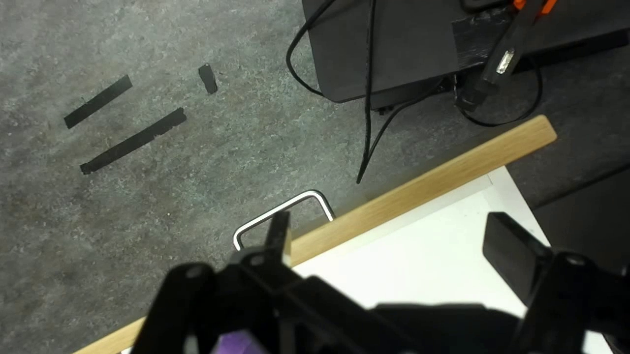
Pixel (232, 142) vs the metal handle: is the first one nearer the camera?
no
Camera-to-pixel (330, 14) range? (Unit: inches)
approximately 13.5 inches
